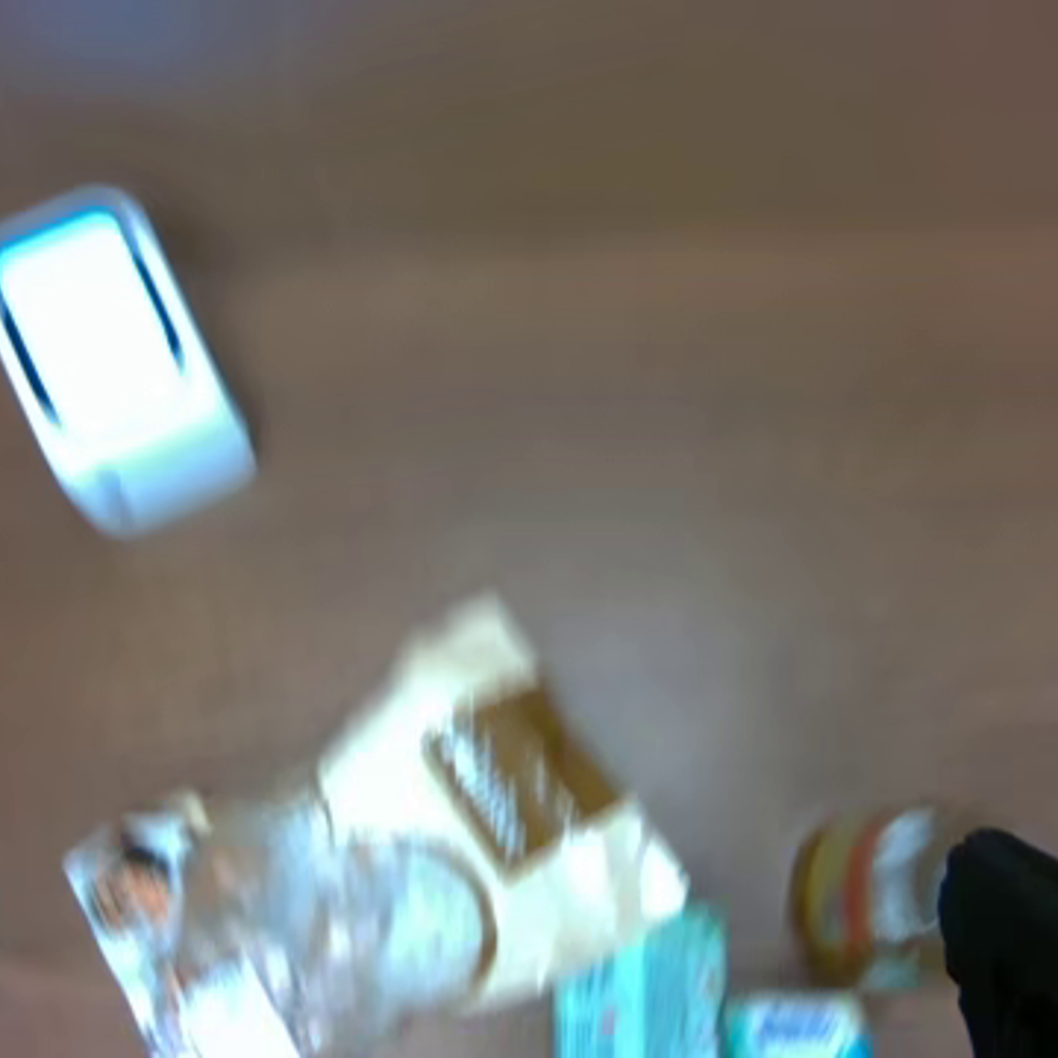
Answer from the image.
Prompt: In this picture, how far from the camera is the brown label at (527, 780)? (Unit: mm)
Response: 401

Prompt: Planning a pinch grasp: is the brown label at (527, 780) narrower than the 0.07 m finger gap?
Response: Yes

